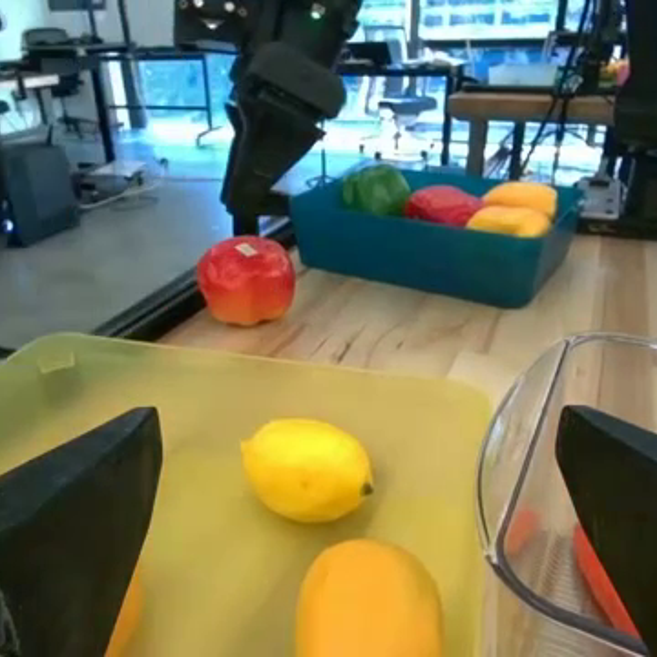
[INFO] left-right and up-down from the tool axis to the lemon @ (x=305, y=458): 1.0 cm to the left; 9.3 cm down.
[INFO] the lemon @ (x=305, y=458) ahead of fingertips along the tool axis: 14.2 cm.
